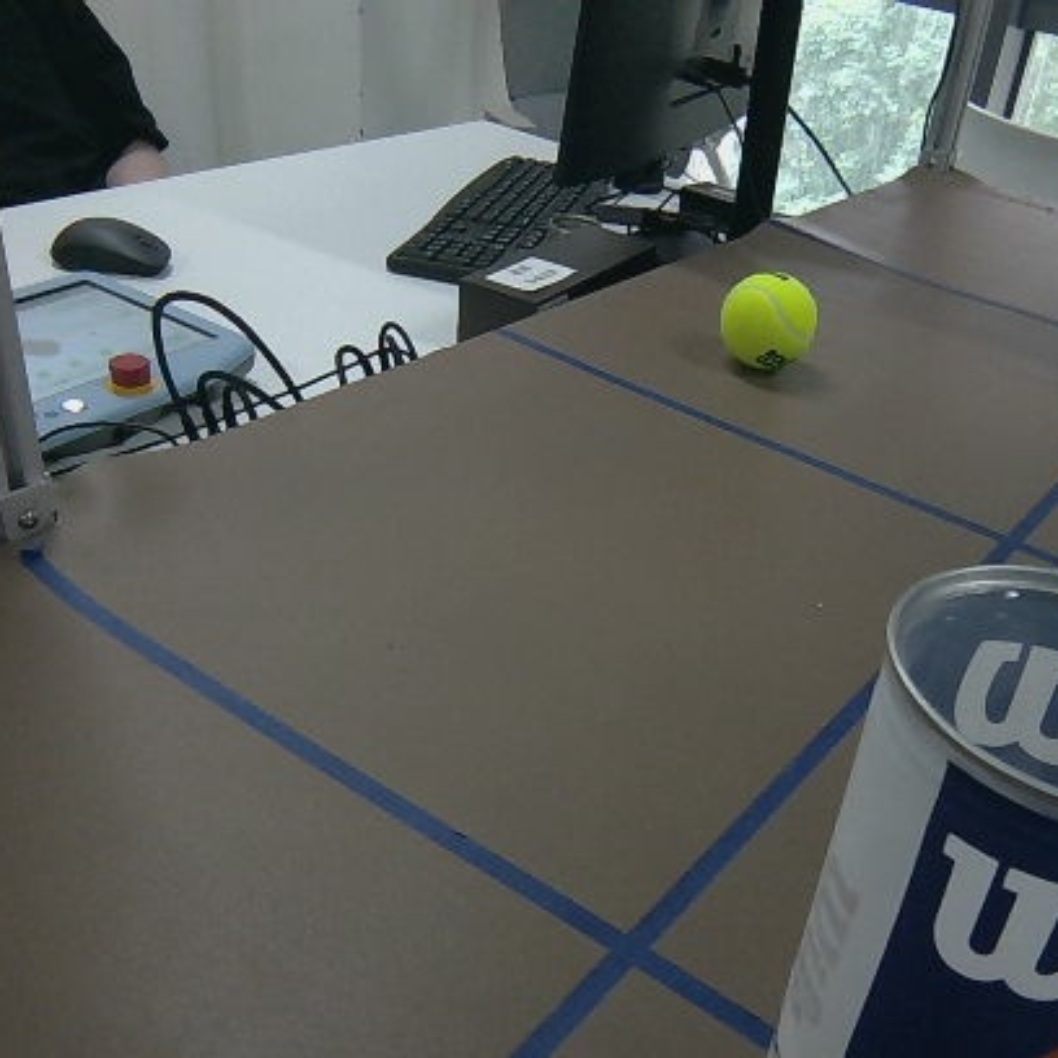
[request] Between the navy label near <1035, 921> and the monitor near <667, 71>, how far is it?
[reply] Going straight from the monitor near <667, 71> to the navy label near <1035, 921> covers 111.4 cm.
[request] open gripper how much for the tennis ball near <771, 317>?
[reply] Side to side, the width of the tennis ball near <771, 317> is about 6.6 cm.
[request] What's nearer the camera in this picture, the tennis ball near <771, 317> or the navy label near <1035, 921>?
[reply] Of the tennis ball near <771, 317> and the navy label near <1035, 921>, the shallower in depth is the navy label.
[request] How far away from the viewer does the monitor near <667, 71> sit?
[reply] The monitor near <667, 71> has a depth from the camera of 116.3 cm.
